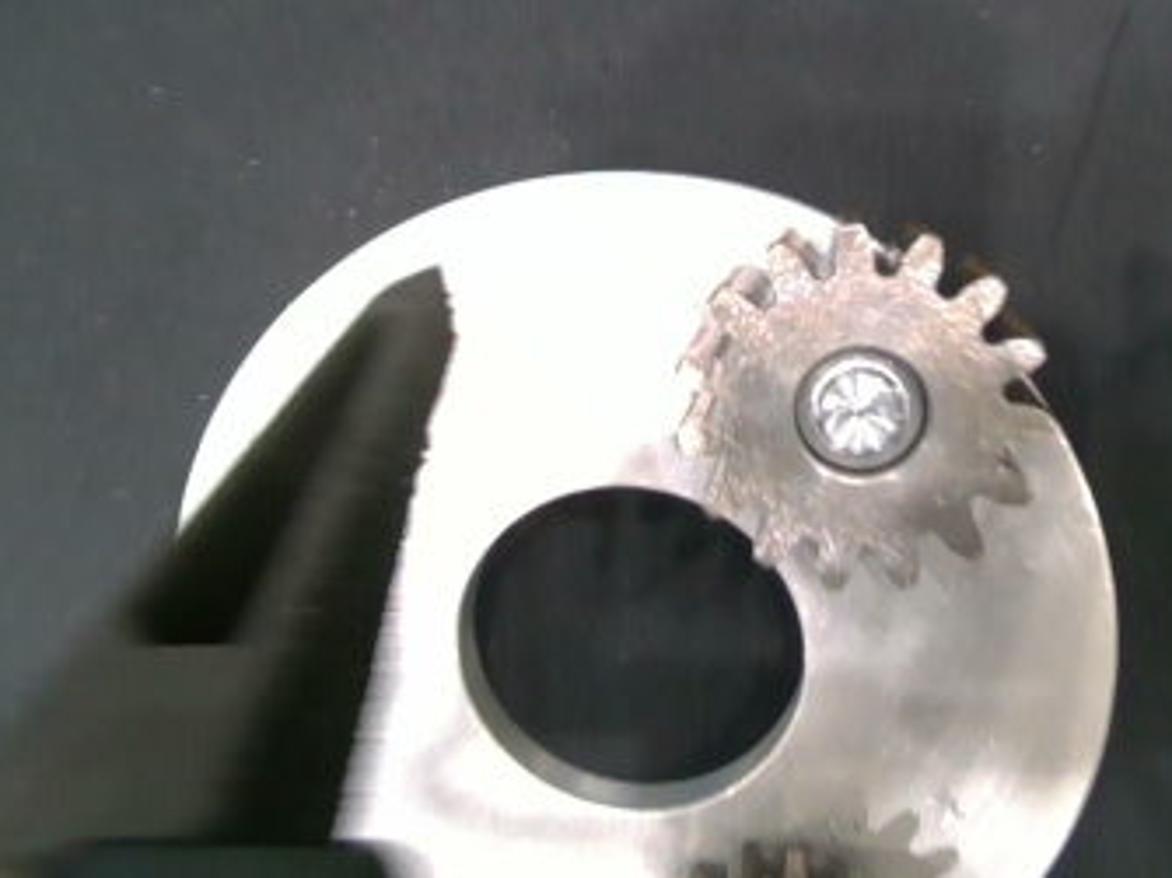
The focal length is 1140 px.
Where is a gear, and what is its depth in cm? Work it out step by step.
Pixel: (848, 421)
Endpoints: (847, 577), (876, 242)
Size in the image = sqrt((876 - 847)^2 + (577 - 242)^2) = 336 px
Actual size ≈ 3.7 cm
Distance from the camera = focal length * actual size / size in the image = 1140 * 3.7 / 336 = 12.6 cm
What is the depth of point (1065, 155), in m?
0.15
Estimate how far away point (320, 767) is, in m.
0.08
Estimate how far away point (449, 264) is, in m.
0.15
